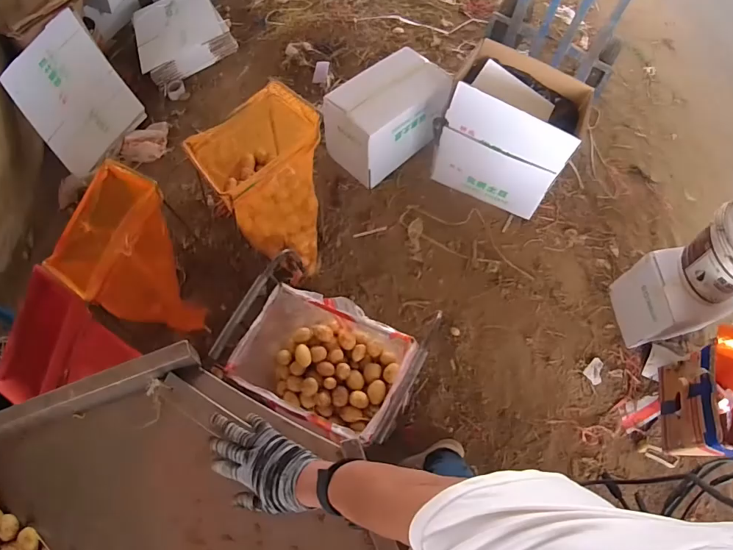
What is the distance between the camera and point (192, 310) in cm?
131.9

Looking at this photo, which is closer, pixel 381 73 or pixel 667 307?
pixel 667 307

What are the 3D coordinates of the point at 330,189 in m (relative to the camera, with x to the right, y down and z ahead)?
(-0.133, -0.300, 1.596)

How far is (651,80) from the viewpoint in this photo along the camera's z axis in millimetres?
1839

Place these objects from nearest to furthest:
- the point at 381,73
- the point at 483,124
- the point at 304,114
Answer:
the point at 304,114
the point at 483,124
the point at 381,73

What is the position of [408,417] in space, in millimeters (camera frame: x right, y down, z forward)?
(110, 421, 1291)

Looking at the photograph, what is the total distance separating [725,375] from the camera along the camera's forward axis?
0.867 meters

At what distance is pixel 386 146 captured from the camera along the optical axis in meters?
1.436

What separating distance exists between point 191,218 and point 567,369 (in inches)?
55.53

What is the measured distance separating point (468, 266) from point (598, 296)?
1.556 feet

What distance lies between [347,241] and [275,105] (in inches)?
22.30

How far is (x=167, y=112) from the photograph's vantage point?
177.0 cm

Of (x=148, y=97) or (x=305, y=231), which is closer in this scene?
(x=305, y=231)

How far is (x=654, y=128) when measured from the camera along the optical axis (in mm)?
1751

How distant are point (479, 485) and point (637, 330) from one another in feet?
4.068

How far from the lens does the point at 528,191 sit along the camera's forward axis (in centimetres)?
137.5

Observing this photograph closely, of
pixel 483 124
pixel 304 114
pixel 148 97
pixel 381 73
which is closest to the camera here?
pixel 304 114

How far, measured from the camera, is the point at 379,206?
1.555 metres

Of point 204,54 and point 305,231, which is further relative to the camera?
point 204,54

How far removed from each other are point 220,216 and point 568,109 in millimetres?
1236

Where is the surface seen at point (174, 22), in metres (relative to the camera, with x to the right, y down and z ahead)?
(-1.007, -1.157, 1.798)

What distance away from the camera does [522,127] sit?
1.155 m

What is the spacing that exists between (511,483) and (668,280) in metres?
1.180
